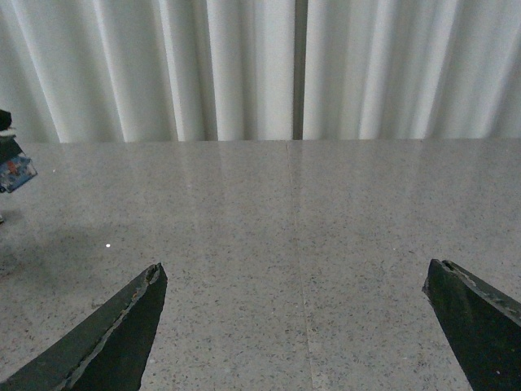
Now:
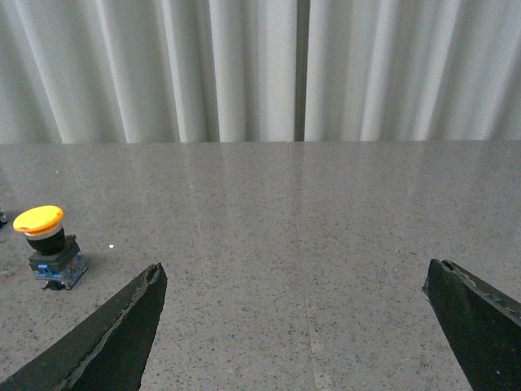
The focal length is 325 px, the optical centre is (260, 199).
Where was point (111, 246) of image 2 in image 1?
[107, 245]
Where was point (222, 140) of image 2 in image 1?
[220, 139]
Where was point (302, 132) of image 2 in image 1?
[300, 130]
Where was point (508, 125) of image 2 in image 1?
[506, 123]
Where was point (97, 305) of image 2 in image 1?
[93, 305]
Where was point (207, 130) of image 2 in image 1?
[205, 129]
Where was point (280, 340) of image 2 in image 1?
[277, 340]
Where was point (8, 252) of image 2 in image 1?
[4, 251]
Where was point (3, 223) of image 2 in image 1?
[0, 223]
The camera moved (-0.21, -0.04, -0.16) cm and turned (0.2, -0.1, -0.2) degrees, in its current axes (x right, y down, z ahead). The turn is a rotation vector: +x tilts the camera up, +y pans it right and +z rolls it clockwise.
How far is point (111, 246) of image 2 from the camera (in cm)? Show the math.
Same point in image 1: (107, 245)
Lens distortion: small
Without the rotation = (107, 245) rotated by (-0.2, 0.1, 0.2) degrees = (107, 246)
Parallax in x = 107 - 111 = -4 px, too small to triangulate
Estimated depth ≈ 37.3 cm
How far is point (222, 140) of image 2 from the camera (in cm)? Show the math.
Same point in image 1: (220, 139)
Lens distortion: small
Without the rotation = (220, 139) rotated by (-0.2, 0.1, 0.2) degrees = (221, 140)
Parallax in x = 221 - 222 = -1 px, too small to triangulate
Estimated depth ≈ 68.9 cm
